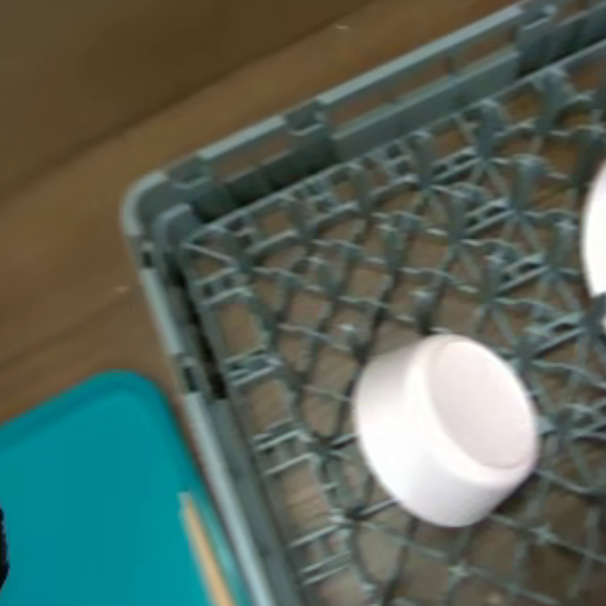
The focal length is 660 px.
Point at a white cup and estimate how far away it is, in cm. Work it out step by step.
Location: (446, 428)
Endpoints: (376, 357), (511, 491)
Apparent span = sqrt((511 - 376)**2 + (491 - 357)**2) = 190 px
Real span ~ 11.0 cm
Depth = focal length * real span / apparent span = 660 * 11.0 / 190 = 38.2 cm
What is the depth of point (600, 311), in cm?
44.4
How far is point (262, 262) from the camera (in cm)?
54.7
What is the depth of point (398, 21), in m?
0.618
